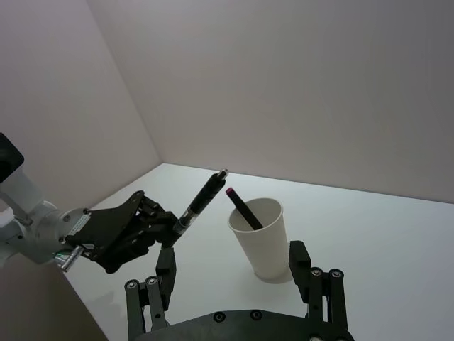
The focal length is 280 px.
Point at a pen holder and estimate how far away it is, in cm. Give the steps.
Position in the image: (265, 246)
Opposite edges: (253, 200), (265, 279)
Apparent size = sqrt((265 - 253)**2 + (279 - 200)**2) = 80 px
Real size ~ 13.1 cm
Distance from the camera = focal length * real size / apparent size = 280 * 13.1 / 80 = 45.9 cm
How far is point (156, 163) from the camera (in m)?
1.116
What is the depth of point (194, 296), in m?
0.492
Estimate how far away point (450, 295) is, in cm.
35.6
